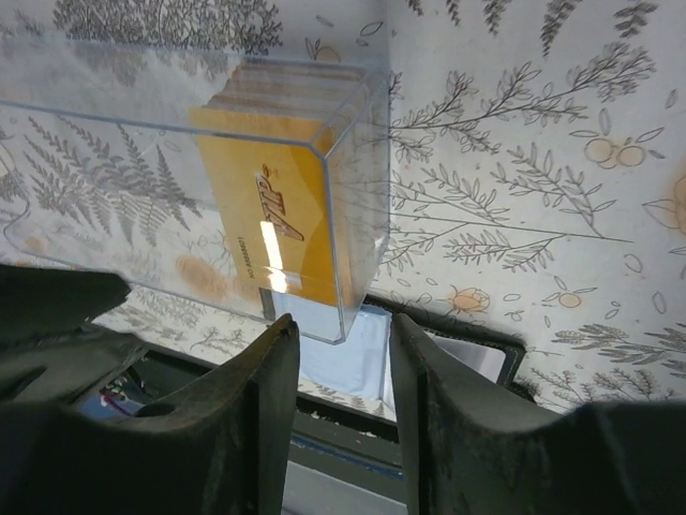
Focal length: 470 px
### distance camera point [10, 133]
29.5 centimeters from the camera.

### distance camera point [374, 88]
17.4 centimeters from the camera.

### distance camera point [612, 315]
20.9 centimeters from the camera.

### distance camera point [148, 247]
32.1 centimeters from the camera.

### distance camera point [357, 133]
16.5 centimeters from the camera.

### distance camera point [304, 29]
17.5 centimeters from the camera.

